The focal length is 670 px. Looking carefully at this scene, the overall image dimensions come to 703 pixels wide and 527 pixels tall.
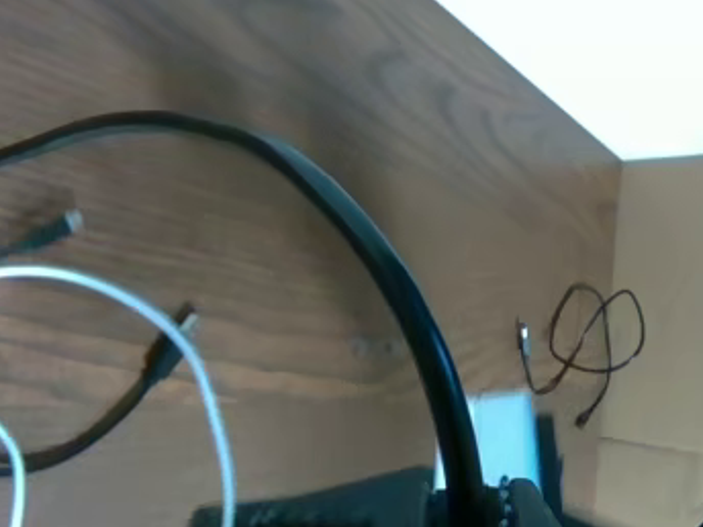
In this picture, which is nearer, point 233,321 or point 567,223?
point 233,321

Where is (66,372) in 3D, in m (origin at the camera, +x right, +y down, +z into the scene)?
(-0.141, 0.055, 0.362)

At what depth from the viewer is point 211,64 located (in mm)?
424

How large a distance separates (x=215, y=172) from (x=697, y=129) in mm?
657

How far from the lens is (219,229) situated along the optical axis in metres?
0.428

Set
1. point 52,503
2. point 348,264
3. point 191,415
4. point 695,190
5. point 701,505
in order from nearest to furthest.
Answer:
point 52,503
point 191,415
point 348,264
point 701,505
point 695,190

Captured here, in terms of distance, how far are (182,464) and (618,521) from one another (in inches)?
27.74

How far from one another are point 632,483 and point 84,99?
0.825 m

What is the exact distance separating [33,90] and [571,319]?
660 millimetres

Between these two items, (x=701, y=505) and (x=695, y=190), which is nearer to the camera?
(x=701, y=505)

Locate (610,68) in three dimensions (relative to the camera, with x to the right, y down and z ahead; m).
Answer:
(0.275, -0.209, 0.677)

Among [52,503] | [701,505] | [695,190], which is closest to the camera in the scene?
[52,503]

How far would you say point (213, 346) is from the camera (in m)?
0.426

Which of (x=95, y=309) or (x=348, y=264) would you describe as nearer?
(x=95, y=309)

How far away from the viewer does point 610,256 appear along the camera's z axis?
0.921 metres

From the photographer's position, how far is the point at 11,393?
0.344m

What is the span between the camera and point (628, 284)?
0.917 meters

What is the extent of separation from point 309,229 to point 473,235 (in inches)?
8.50

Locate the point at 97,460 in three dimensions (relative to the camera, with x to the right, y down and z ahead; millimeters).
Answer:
(-131, 104, 374)

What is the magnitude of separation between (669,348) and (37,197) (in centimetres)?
79.7

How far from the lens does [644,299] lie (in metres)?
0.898

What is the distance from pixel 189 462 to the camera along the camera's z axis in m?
0.414

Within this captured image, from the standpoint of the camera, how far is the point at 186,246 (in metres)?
0.412
